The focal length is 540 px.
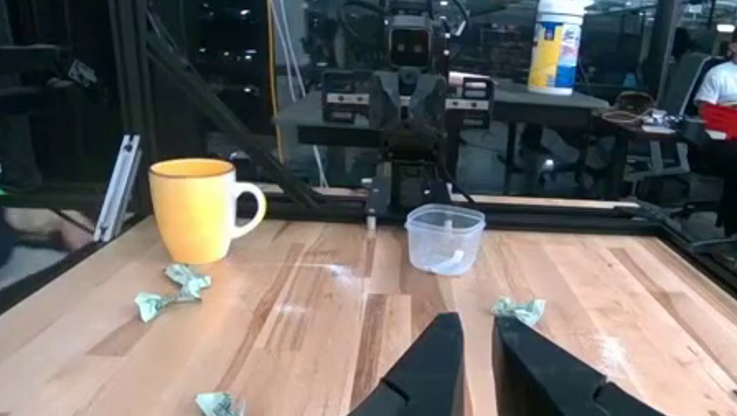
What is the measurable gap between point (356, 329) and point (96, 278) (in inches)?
11.21

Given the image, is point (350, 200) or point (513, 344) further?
point (350, 200)

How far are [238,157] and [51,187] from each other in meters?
0.26

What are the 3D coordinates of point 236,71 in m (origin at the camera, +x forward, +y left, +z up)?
(3.507, 0.805, 0.840)

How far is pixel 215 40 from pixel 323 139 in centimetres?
253.6

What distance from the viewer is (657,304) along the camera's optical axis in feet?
1.76

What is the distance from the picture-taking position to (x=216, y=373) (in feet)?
1.38

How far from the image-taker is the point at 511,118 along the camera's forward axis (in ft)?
3.87

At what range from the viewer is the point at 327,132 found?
1243 millimetres

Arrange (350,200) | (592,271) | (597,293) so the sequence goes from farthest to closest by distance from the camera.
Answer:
(350,200)
(592,271)
(597,293)

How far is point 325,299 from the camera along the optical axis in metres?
0.54

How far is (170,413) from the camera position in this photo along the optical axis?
37.3 cm

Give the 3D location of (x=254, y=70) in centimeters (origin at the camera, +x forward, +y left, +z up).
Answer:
(349.2, 69.1, 85.0)

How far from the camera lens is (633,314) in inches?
20.31

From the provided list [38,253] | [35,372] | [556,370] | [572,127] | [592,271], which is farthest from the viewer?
[572,127]

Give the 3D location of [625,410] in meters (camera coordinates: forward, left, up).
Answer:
(0.061, -0.032, -0.025)

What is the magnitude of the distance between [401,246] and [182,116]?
0.35 metres

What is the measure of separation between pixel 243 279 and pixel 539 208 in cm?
46.9

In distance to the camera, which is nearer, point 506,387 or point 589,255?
point 506,387

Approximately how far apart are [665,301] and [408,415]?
583 millimetres

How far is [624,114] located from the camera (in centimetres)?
230.1

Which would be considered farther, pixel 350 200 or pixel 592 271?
pixel 350 200

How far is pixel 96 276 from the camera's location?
1.909 feet
